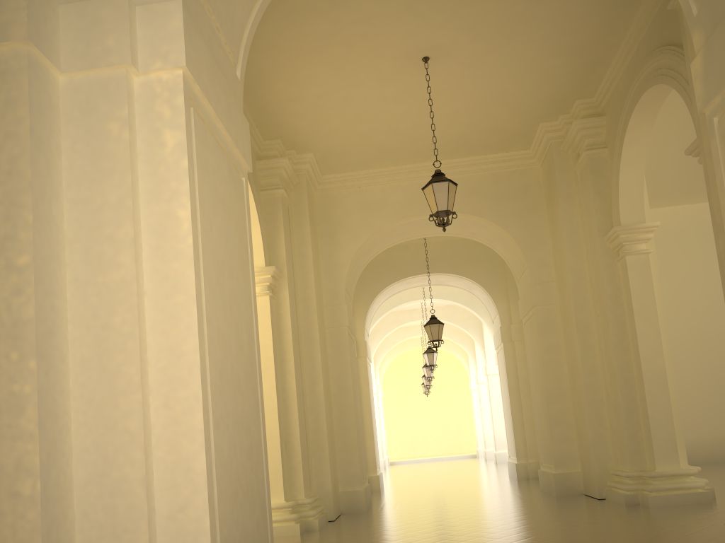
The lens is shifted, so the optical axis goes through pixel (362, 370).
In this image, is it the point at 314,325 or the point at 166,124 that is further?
the point at 314,325

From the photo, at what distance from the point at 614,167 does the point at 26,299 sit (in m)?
9.06

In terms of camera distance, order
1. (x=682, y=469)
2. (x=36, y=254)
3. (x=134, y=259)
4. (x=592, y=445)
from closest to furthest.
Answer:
(x=36, y=254) → (x=134, y=259) → (x=682, y=469) → (x=592, y=445)

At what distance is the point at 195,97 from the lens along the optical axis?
3.87 m

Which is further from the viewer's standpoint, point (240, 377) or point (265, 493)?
point (265, 493)

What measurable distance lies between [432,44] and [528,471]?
1063 centimetres

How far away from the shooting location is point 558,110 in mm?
10546

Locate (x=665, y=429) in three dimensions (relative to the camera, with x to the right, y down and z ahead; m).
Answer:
(4.54, 0.89, 9.30)

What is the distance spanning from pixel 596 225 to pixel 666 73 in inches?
111

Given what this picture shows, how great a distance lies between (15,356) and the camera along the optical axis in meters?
3.14

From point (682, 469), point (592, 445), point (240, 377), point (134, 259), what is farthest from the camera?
point (592, 445)

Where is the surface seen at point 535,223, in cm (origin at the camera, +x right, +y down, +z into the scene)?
(334, -283, 1197)

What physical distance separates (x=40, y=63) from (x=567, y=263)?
9147mm

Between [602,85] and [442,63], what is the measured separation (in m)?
2.78

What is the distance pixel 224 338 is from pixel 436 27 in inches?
246

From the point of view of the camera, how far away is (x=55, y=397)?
3.26 meters

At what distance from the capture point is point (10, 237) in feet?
10.5

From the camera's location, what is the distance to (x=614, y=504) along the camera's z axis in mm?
9602

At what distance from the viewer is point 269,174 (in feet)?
34.8

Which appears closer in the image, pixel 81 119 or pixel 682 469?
pixel 81 119

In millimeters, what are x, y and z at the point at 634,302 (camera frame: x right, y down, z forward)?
(4182, -1049, 9549)

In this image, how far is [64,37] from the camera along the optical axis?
11.8ft

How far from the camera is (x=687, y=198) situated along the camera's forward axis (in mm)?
15714
